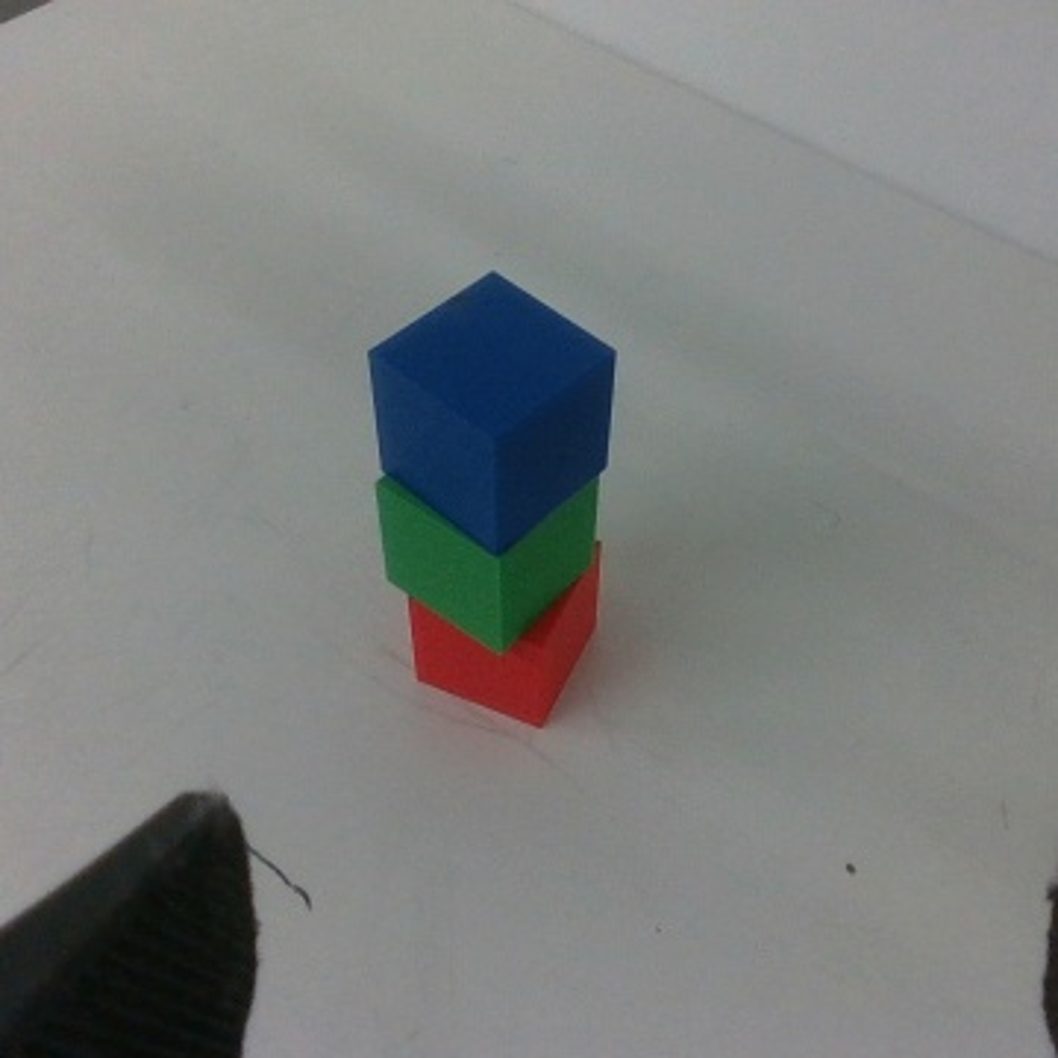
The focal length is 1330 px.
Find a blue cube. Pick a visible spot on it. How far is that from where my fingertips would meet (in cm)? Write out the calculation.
Where the fingertips would meet: pixel (662, 880), depth: about 11.9 cm
Blue cube: pixel (492, 377), depth: about 36.1 cm
Ahead = object depth - fingertip depth = 36.1 - 11.9 = 24.2 cm
Right of the fingertips: about -3.3 cm
Down from the fingertips: about -7.2 cm
Distance = sqrt(ahead^2 + right^2 + down^2) = sqrt(24.2^2 + (-3.3)^2 + (-7.2)^2) = 25.5 cm
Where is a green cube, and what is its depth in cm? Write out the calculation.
Pixel: (486, 589)
Edges: (385, 563), (585, 566)
Span in pixels = sqrt((585 - 385)^2 + (566 - 563)^2) = 200 px
Actual span: about 6.7 cm
Distance = focal length * actual span / span in pixels = 1330 * 6.7 / 200 = 44.6 cm
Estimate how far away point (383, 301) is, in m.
0.597
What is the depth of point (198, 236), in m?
0.617
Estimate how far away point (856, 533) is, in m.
0.533
